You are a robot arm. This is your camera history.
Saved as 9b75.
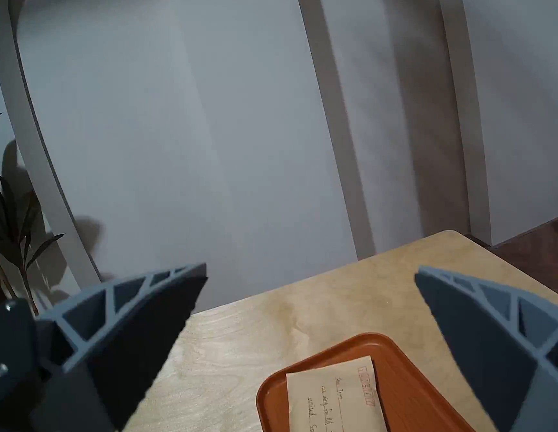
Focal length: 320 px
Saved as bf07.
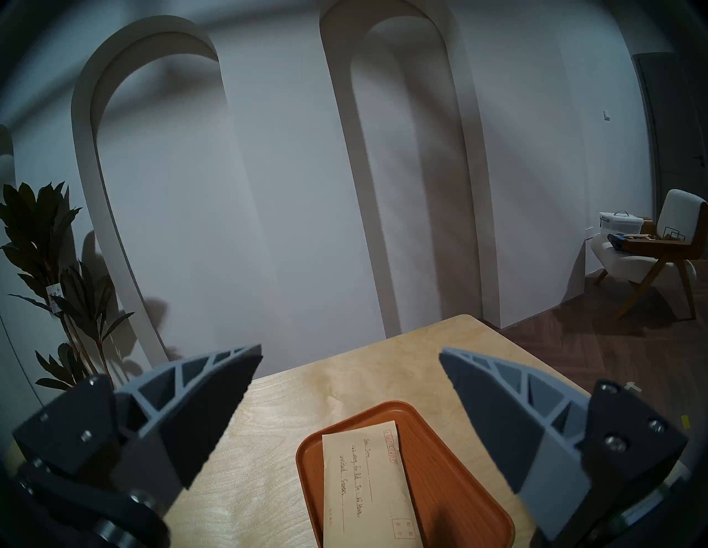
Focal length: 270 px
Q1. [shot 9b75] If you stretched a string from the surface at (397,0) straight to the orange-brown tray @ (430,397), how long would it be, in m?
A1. 1.76

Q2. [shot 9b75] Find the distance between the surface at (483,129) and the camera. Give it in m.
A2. 1.46

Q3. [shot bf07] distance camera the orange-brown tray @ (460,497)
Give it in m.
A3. 0.24

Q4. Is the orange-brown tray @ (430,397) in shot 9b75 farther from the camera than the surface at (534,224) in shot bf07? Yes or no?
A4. no

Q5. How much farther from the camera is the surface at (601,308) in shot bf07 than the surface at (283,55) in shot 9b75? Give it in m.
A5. 0.41

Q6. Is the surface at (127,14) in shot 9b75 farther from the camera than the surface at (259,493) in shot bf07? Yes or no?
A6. yes

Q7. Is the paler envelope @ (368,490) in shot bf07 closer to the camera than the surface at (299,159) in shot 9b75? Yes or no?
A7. yes

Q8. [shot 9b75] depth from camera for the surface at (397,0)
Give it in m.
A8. 1.40

